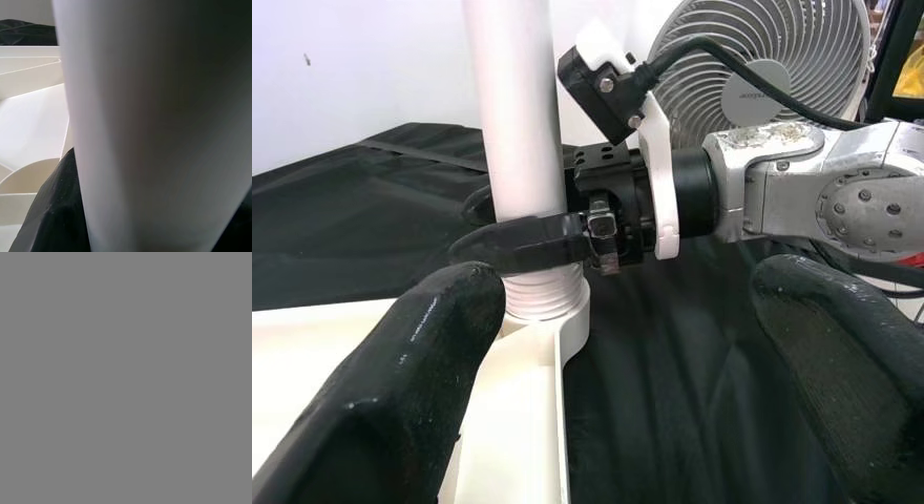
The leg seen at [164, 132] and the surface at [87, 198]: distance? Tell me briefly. Around 3.0 cm, point to point.
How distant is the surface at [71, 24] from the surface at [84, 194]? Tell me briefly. It's about 4.4 cm.
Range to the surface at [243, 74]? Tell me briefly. It's roughly 4.4 cm from the lens.
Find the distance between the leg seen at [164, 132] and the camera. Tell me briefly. The camera is 4.9 cm from the leg seen at [164, 132].
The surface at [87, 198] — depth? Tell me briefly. That's 6.0 cm.
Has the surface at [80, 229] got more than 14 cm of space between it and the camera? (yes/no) No.
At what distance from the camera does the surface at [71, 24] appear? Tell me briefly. 4.6 cm.
